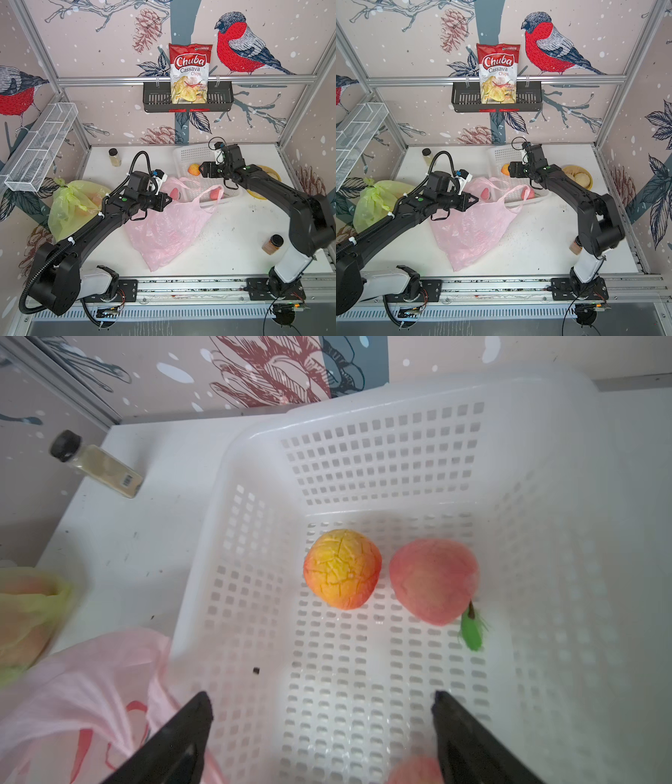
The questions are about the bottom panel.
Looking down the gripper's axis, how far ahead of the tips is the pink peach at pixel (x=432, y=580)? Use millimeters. approx. 93 millimeters
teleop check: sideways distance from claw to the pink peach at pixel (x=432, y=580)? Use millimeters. right: 78 millimeters
